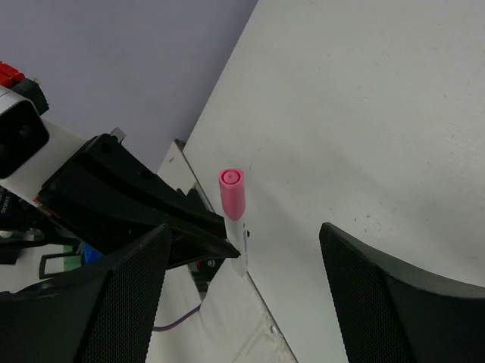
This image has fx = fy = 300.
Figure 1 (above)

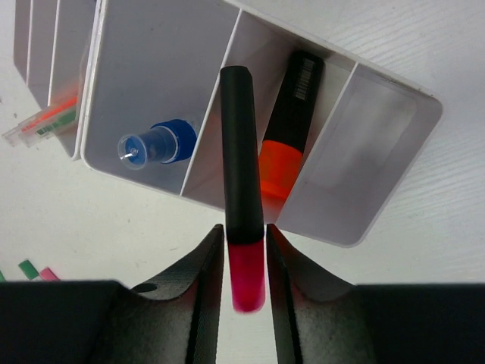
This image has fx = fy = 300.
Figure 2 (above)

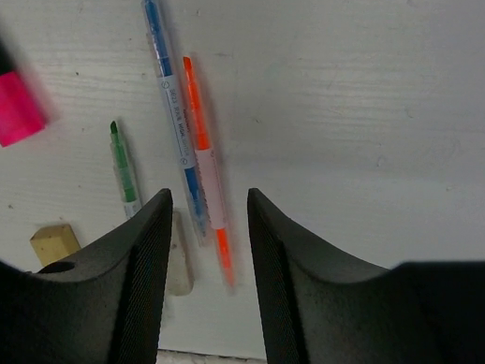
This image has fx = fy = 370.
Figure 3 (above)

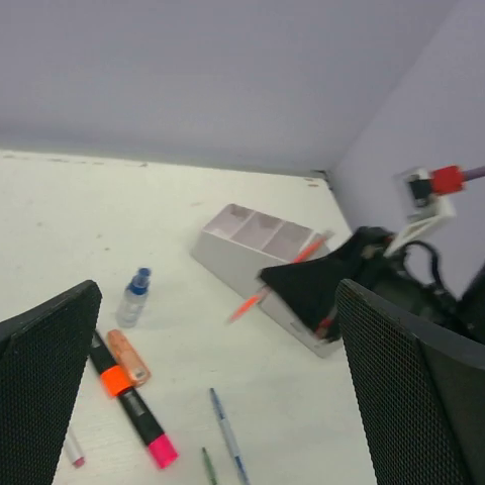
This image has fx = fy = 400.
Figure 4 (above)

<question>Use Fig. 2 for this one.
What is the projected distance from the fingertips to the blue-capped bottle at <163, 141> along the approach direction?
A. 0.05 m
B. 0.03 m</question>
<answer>B</answer>
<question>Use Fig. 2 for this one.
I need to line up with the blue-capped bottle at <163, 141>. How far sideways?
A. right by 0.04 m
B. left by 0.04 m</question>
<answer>B</answer>
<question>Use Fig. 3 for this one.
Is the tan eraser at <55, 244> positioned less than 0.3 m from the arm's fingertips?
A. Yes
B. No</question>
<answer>A</answer>
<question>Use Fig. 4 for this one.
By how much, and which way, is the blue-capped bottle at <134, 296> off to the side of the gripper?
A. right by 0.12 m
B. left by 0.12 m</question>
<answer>B</answer>
